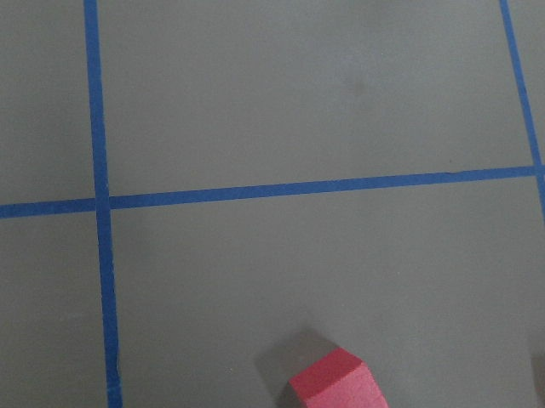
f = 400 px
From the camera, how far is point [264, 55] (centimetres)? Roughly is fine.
About 34 cm.
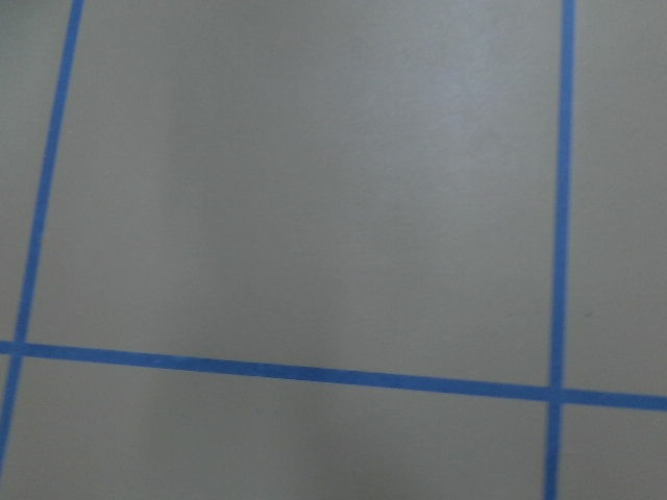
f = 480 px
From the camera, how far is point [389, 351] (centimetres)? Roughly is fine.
About 35 cm.
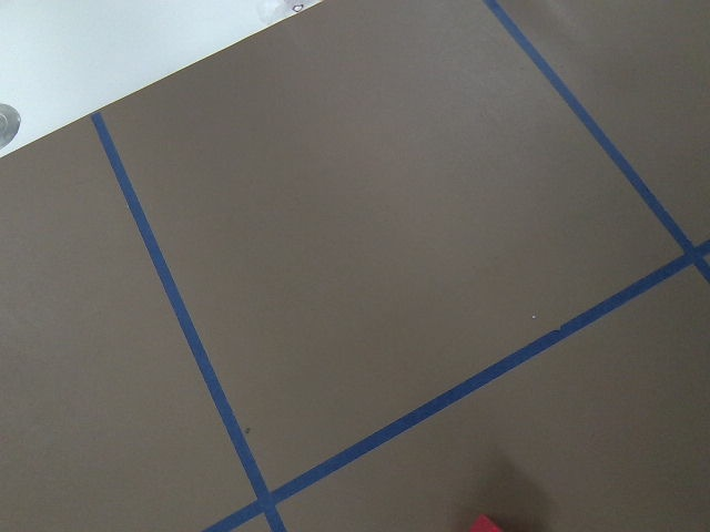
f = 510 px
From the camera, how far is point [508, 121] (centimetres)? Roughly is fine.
About 48 cm.
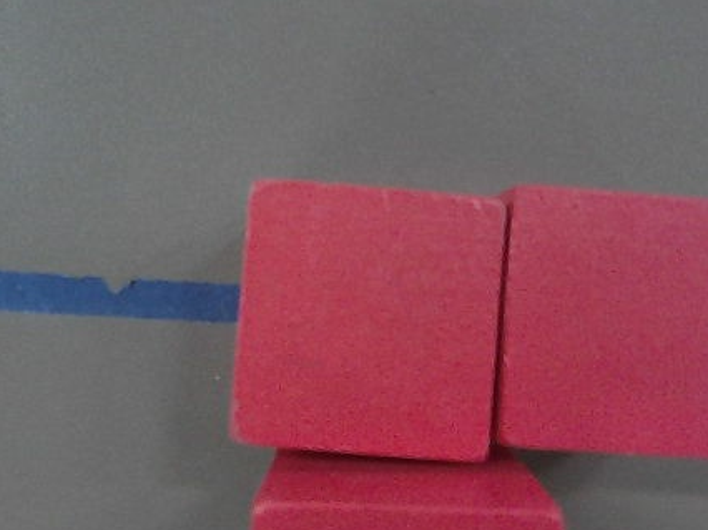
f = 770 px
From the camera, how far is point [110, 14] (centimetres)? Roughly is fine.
About 20 cm.
